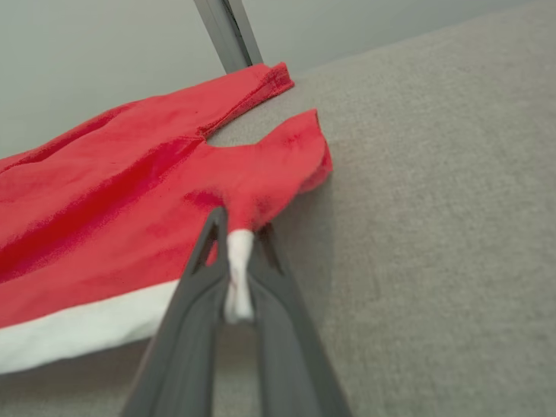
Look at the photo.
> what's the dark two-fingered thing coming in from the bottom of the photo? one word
gripper
> depth of the spot at pixel (401, 184)
Tell me briefly.
Around 0.179 meters.
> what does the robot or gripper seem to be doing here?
it seems to be pinching the edge of a red and white piece of fabric, maybe to fold or move it.
> distance from camera to the garment at (61, 232)? Tell me briefly.
Close to 0.201 meters.
> Camera distance of the spot at pixel (490, 370)? Tell me briefly.
It's about 0.118 meters away.
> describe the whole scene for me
a red piece of cloth with a white band along its edge lies on a grey, textured fabric-like surface. dark gripper fingers reach in from the bottom and pinch a corner of it. behind it is a plain, pale backdrop with a grey strip near the top.
> please estimate depth for the spot at pixel (167, 38)
Tell me briefly.
0.564 meters.
